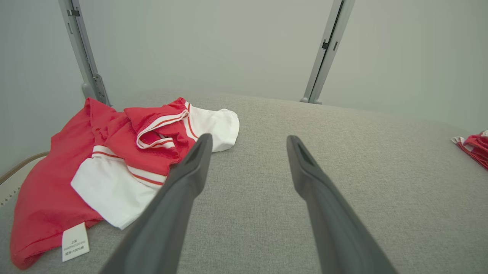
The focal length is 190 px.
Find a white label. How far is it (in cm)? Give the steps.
Pixel: (75, 247)
Endpoints: (71, 227), (76, 256)
Size in the image = √((76 − 71)² + (256 − 227)²) = 29 px
Actual size ≈ 3.0 cm
Depth = focal length × actual size ÷ size in the image = 190 × 3.0 ÷ 29 = 19.7 cm
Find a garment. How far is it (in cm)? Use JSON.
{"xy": [116, 151], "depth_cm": 24.9}
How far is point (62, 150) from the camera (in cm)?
28.8
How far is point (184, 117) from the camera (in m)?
0.343
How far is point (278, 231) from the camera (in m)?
0.225
